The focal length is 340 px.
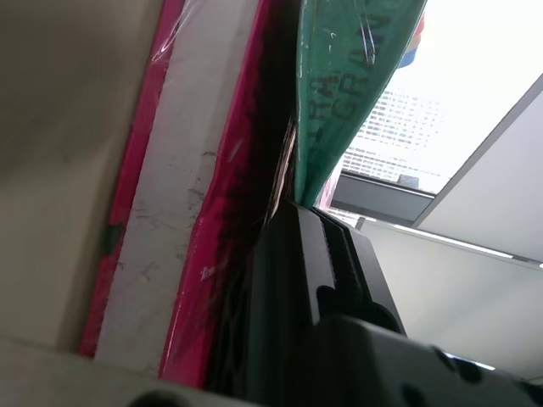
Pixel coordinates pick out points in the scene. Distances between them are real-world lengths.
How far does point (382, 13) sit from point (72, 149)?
0.089 meters

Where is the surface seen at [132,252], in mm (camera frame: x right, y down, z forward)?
(-39, 13, 94)

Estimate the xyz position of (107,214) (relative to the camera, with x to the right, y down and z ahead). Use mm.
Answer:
(-47, 3, 94)

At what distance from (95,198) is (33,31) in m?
0.042

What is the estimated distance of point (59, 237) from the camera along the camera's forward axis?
0.085m

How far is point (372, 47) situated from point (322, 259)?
0.193 ft

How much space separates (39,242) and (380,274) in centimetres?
8.1

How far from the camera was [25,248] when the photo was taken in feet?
0.256

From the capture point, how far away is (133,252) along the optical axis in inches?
3.69

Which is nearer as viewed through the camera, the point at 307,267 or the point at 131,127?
the point at 307,267

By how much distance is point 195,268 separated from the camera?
90 millimetres

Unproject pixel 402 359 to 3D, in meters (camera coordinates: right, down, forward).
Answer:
(0.019, 0.022, 0.048)

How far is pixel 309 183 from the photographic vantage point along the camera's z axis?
90mm

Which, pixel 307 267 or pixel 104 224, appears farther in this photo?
pixel 104 224

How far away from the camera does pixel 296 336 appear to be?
6.1cm

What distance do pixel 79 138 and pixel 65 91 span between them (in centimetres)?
1.2

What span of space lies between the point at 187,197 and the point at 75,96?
1.51 inches

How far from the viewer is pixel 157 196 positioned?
0.306 ft

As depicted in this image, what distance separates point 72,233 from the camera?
0.288 feet

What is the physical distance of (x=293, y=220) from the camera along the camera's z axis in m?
0.076
